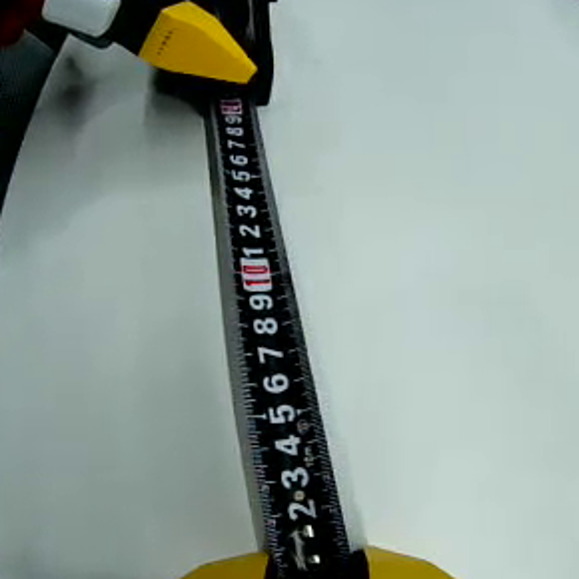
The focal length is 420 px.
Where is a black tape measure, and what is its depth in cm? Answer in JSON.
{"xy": [278, 412], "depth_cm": 12.3}
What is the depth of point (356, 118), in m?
0.187
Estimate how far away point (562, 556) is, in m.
0.124
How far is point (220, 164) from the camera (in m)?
0.158
